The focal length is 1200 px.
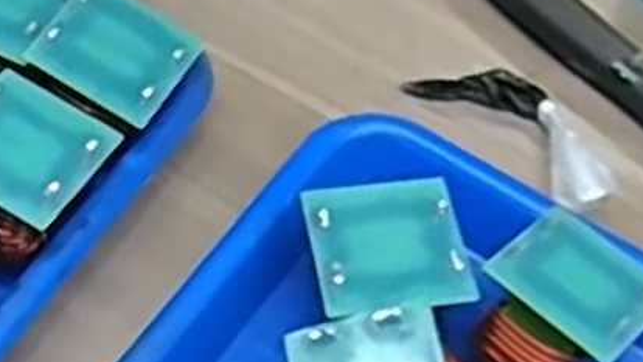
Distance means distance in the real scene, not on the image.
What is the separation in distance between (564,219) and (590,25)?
0.126 meters

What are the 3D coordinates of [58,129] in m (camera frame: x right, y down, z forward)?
(-0.086, -0.017, 0.388)

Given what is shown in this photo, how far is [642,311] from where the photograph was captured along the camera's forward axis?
14.70 inches

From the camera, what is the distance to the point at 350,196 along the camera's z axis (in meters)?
0.381

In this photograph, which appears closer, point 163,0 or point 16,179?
point 16,179

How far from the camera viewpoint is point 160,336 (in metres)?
0.365

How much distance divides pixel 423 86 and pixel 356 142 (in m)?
0.066

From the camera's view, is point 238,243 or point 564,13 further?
point 564,13

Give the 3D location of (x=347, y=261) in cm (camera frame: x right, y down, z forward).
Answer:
(0.8, 2.5, 37.0)

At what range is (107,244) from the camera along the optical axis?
1.369 ft

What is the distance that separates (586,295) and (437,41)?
16.0 cm

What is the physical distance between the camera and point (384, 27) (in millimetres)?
499

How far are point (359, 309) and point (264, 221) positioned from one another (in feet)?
0.174

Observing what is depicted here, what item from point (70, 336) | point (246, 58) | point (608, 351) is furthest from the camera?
point (246, 58)

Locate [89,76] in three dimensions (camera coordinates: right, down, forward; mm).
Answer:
(-79, -35, 404)

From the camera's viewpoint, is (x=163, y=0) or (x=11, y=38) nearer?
(x=11, y=38)

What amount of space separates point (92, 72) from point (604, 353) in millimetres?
189

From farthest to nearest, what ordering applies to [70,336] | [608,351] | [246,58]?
[246,58] > [70,336] > [608,351]

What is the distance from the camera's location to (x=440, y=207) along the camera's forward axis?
381 millimetres

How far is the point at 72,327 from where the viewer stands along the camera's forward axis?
1.321ft

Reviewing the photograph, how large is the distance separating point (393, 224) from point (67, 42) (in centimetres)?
12.7

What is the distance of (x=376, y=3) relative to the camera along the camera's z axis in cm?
50.7

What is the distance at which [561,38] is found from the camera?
0.491 metres
